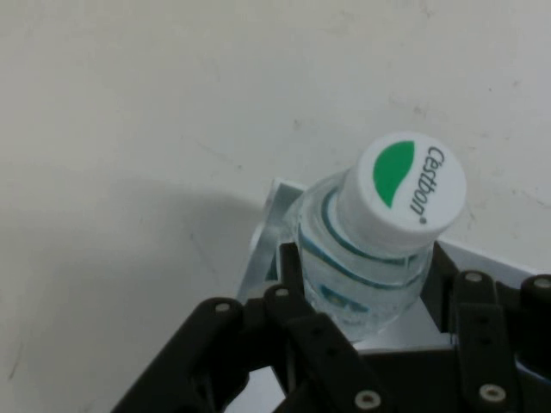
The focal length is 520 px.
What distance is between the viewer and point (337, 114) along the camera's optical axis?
0.36 m

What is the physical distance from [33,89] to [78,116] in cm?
3.7

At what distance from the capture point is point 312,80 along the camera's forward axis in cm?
36.8

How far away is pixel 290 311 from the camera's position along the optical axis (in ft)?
0.44

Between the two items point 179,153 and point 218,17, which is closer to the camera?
point 179,153

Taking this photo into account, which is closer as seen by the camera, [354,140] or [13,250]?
[13,250]

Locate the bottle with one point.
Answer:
(370, 258)

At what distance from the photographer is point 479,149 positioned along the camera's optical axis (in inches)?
14.13

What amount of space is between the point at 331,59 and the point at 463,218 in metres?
0.14

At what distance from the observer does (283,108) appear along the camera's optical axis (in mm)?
359

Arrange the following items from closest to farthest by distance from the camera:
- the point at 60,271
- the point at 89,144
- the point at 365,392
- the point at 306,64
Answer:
the point at 365,392 < the point at 60,271 < the point at 89,144 < the point at 306,64

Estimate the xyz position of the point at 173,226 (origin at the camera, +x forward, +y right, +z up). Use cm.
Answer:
(32.8, -6.4, -1.3)

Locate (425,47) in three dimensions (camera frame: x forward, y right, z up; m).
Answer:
(0.382, 0.109, 0.116)

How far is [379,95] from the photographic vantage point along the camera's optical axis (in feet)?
1.20

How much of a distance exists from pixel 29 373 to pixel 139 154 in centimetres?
14.5

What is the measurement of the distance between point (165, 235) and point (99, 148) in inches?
2.92

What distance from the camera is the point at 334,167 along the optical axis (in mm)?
348

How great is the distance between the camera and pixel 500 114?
36.9 cm
